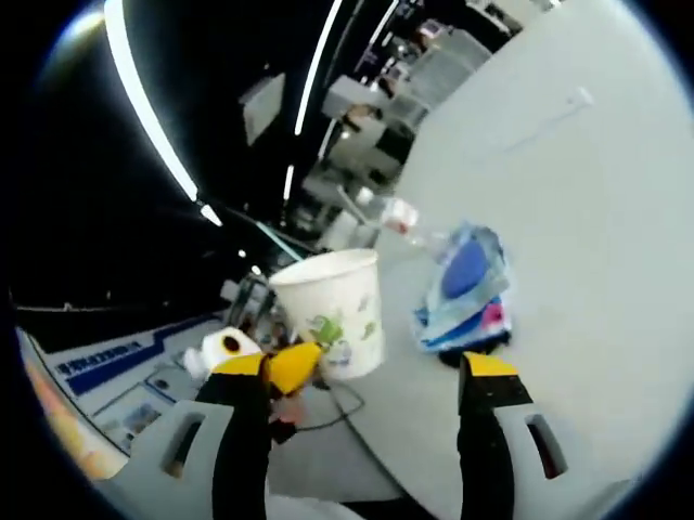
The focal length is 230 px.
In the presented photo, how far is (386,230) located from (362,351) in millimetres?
645

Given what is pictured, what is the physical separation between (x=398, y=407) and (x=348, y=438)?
179 millimetres

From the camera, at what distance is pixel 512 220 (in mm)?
268

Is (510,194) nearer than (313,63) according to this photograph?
Yes

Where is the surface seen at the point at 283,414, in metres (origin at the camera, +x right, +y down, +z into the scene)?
(-0.077, 0.166, 0.186)

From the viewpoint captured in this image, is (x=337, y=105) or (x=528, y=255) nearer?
(x=528, y=255)

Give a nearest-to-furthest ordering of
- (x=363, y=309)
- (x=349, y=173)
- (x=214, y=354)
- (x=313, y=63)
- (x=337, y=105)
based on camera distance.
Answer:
(x=363, y=309) < (x=214, y=354) < (x=313, y=63) < (x=337, y=105) < (x=349, y=173)

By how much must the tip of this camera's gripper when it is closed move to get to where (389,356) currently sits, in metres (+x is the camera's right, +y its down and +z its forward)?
(0.048, 0.139, 0.274)

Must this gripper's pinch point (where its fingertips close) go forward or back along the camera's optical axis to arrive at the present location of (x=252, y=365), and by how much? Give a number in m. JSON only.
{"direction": "back", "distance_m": 0.041}

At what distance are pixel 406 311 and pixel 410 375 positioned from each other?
13.7cm

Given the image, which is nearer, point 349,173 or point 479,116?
point 479,116

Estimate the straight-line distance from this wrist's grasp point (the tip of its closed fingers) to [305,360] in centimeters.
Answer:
5.2

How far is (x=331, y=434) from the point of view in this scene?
378mm

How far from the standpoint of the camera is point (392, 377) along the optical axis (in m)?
0.360

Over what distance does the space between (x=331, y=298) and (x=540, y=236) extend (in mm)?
252

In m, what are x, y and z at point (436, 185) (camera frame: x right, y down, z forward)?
(0.203, -0.178, 0.556)

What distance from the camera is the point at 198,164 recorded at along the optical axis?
239.3cm

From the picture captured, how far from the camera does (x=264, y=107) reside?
2.542 m

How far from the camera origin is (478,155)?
0.411 m

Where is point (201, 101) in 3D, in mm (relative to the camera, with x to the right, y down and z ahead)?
(-1831, -1786, 1755)

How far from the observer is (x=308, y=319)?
0.448 feet

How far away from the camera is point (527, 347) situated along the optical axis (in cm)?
17.2

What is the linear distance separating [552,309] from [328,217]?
477.5 centimetres

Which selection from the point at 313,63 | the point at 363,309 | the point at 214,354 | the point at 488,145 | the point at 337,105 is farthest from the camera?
the point at 337,105

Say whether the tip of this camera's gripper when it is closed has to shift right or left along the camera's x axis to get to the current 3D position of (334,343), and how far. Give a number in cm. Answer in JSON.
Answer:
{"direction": "left", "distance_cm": 2.6}

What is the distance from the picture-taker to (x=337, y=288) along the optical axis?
0.133m

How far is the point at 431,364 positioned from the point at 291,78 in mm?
4105
